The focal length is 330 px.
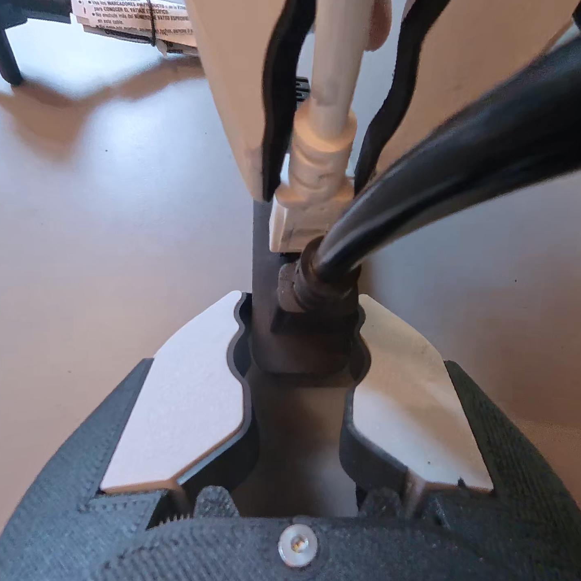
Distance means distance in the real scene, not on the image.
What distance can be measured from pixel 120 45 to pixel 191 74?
3.8cm

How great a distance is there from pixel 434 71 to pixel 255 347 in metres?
0.095

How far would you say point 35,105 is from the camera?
6.68 inches

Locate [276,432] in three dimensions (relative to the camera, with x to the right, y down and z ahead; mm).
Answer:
(-6, 61, 133)

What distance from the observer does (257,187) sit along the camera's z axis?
0.095 m

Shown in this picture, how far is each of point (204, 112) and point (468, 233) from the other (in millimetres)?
149

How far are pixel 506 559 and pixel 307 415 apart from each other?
0.095 meters

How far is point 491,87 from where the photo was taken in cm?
6.7

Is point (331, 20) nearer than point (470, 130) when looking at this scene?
No

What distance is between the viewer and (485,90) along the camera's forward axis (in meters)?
0.067

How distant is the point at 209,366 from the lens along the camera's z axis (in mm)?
89

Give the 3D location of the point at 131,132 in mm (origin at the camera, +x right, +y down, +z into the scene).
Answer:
(-77, -75, 170)

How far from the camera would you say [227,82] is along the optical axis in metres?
0.075

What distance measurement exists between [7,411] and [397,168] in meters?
0.163

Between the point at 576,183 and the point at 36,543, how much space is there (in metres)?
0.262

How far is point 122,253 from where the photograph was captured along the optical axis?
151 millimetres

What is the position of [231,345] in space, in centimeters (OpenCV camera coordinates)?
(-1.8, 1.7, 9.6)

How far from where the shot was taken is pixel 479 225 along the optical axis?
17.2cm

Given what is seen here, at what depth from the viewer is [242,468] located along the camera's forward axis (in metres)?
0.071
